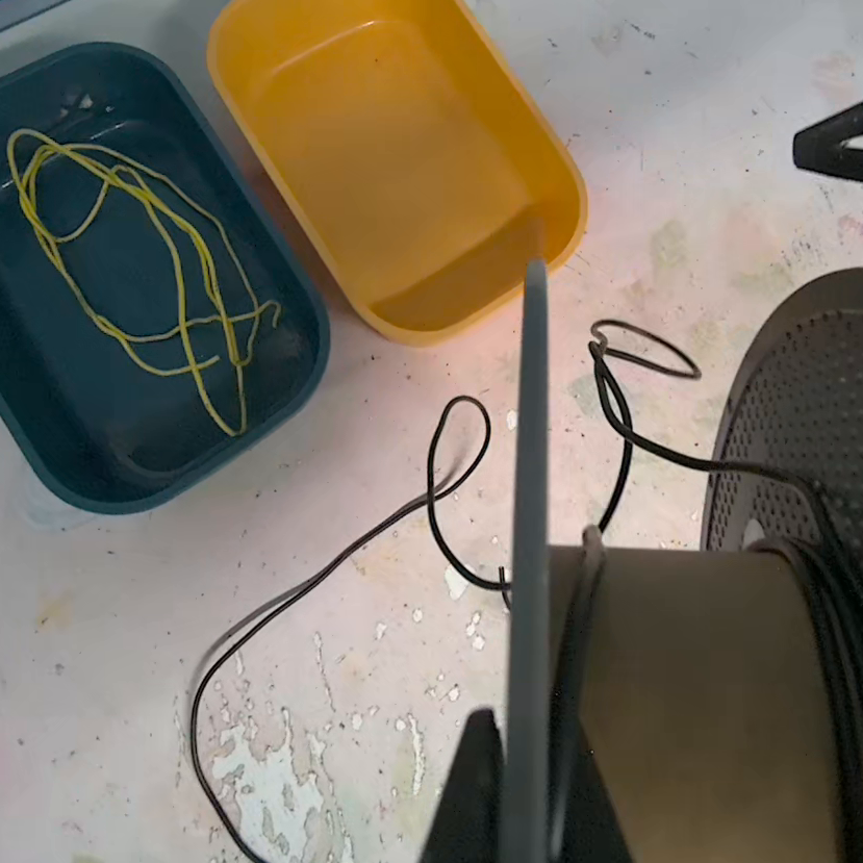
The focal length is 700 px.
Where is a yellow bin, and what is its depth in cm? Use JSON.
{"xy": [414, 155], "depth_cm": 49.7}
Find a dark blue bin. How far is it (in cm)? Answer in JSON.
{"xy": [117, 433], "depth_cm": 42.3}
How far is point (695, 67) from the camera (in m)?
0.56
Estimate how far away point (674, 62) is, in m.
0.56
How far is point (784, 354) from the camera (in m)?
0.17
